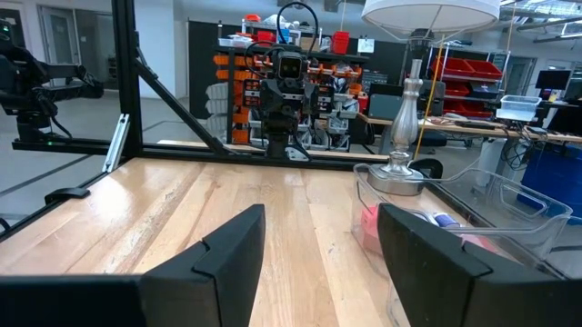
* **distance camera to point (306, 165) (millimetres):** 763
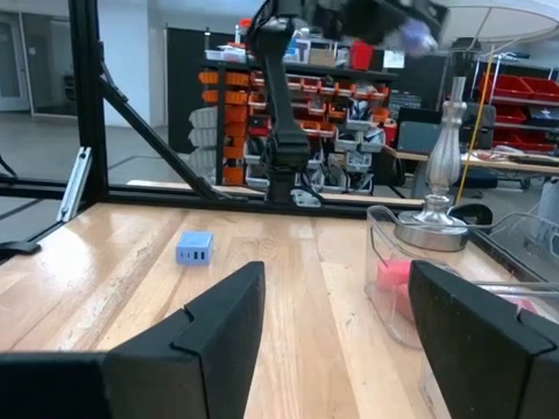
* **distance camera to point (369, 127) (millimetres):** 2260
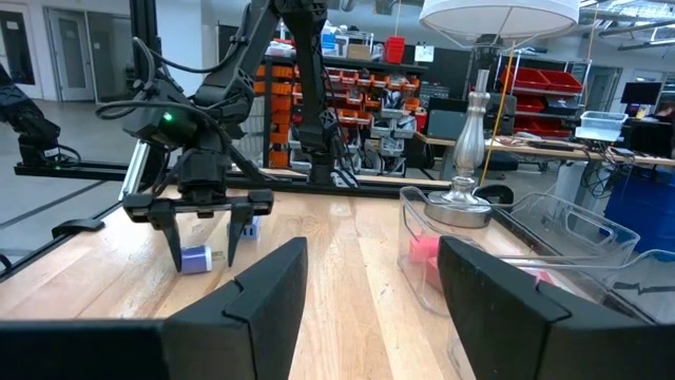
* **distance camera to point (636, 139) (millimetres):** 2653
